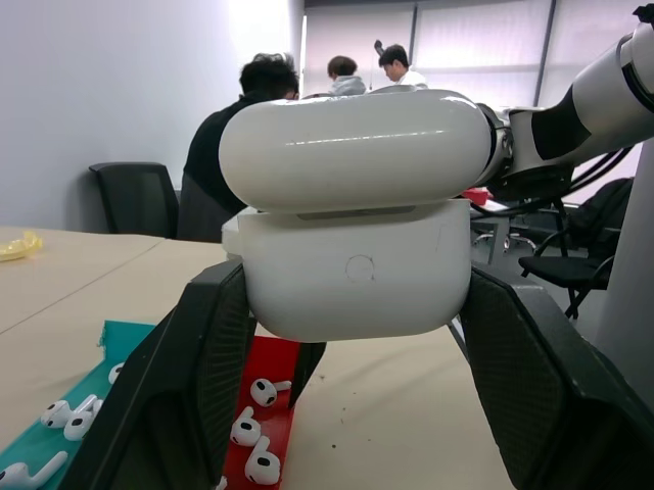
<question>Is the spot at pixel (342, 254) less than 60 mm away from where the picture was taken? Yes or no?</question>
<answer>No.</answer>
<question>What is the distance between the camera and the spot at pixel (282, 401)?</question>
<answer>29 cm.</answer>
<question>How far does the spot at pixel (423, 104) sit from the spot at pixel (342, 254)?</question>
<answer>3 cm.</answer>
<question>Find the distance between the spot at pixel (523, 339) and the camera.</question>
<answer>7 cm.</answer>
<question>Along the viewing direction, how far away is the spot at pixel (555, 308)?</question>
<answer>7 cm.</answer>
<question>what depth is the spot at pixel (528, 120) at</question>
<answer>33 cm.</answer>
